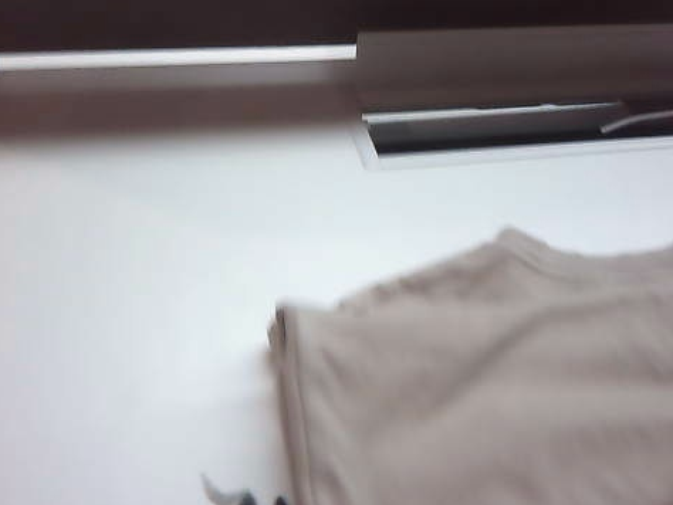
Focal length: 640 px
Query: Find the depth of point (215, 156).
Result: 512 mm
Query: Find the depth of point (46, 16).
Result: 503 mm
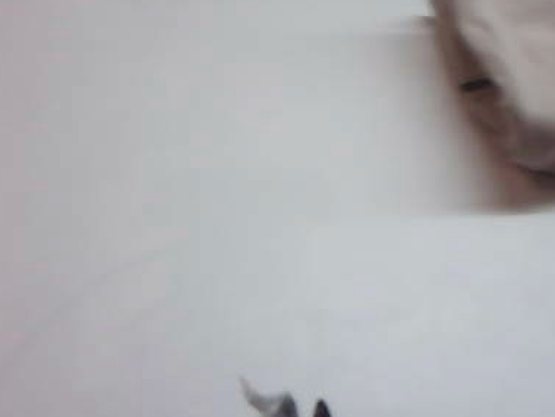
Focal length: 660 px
Query: Find the depth of point (239, 148).
Result: 357 mm
Query: Find the depth of point (489, 122).
Result: 368 mm
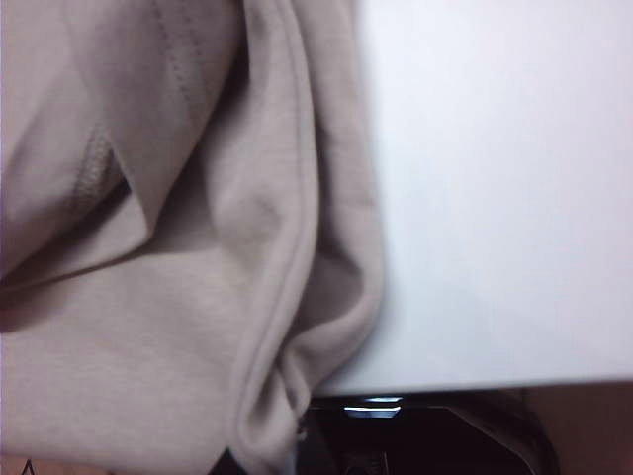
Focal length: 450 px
Query: Find the depth of point (287, 105).
Result: 101 mm
Query: Find the depth of point (433, 137).
Result: 100 mm
